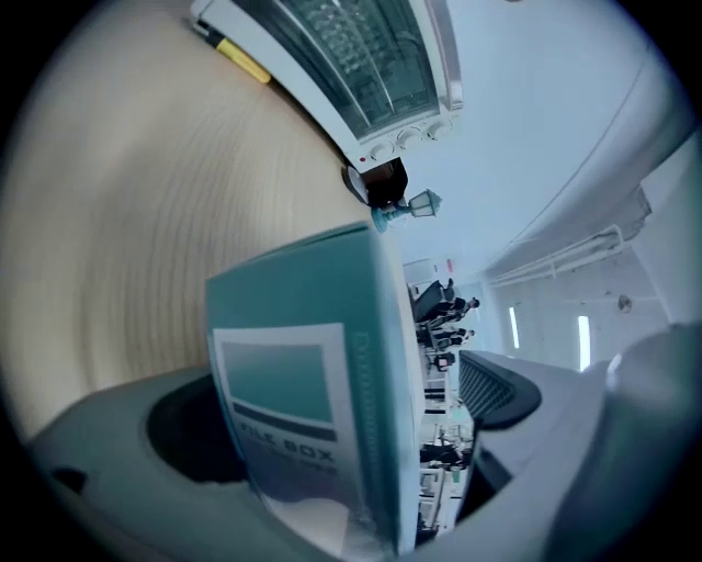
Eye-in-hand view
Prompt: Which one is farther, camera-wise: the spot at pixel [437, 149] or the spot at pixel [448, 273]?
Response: the spot at pixel [448, 273]

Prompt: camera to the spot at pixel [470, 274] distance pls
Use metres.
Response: 4.31 metres

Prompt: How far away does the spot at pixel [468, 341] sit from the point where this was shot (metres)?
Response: 4.21 metres

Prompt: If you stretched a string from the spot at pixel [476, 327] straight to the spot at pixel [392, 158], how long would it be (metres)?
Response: 5.46 metres

